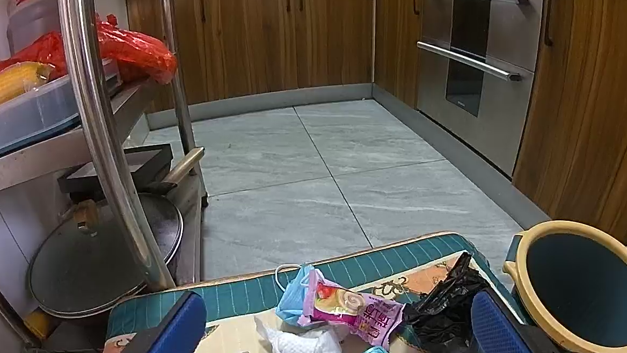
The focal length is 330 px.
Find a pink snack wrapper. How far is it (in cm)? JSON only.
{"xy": [371, 317], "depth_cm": 32.3}
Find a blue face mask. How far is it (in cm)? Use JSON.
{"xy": [290, 308], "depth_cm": 33.7}
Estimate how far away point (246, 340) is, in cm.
33.8
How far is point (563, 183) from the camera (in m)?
0.659
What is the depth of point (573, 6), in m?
0.487
